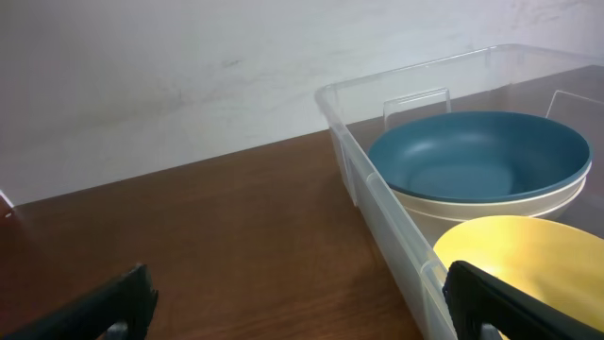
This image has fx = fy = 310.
left or right the container near <516, 78>: Right.
left or right the blue bowl near <460, 157>: Right.
left or right the yellow bowl near <542, 255>: Right.
estimated depth of the yellow bowl near <542, 255>: 23.2 centimetres.
